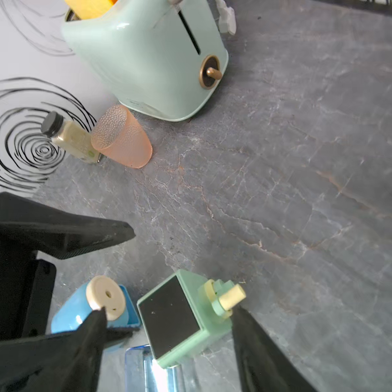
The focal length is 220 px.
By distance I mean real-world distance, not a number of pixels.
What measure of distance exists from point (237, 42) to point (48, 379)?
434 millimetres

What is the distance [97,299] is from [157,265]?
9.0cm

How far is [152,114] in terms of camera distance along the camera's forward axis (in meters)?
0.360

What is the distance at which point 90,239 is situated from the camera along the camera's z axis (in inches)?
5.32

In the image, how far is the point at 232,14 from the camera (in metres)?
0.335

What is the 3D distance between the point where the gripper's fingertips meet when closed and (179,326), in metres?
0.087

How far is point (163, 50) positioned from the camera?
249 millimetres

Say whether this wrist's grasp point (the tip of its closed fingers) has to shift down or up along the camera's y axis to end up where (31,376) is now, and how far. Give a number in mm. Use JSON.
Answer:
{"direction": "down", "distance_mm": 19}

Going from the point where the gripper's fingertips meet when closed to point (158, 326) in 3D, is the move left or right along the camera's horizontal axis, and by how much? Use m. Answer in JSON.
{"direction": "left", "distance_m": 0.020}

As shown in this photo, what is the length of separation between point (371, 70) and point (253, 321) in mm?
296

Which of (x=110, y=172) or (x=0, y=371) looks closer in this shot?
(x=0, y=371)

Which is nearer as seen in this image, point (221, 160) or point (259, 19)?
point (221, 160)

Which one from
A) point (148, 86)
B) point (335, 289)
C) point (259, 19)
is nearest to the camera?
point (335, 289)

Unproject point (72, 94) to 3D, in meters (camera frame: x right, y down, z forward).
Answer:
(-0.290, -0.221, 0.477)

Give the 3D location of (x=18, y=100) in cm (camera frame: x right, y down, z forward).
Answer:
(-38.5, -19.1, 42.6)

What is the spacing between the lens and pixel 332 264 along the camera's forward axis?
0.706 ft

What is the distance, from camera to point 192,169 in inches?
12.56

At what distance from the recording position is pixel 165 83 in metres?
0.281

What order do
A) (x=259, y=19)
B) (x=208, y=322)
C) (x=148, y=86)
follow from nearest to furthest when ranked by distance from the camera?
(x=208, y=322) < (x=148, y=86) < (x=259, y=19)

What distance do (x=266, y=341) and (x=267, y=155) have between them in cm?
22.9

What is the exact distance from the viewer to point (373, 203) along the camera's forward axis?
0.220m

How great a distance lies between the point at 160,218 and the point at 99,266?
4.98 inches

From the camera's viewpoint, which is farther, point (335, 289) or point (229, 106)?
point (229, 106)

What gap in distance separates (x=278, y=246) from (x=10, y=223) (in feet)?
0.749

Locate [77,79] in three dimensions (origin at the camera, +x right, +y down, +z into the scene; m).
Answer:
(-0.271, -0.246, 0.465)

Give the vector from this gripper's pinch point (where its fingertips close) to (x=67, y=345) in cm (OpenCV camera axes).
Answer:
(-3.1, -0.5, -2.8)

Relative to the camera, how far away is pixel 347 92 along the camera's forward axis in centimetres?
26.5
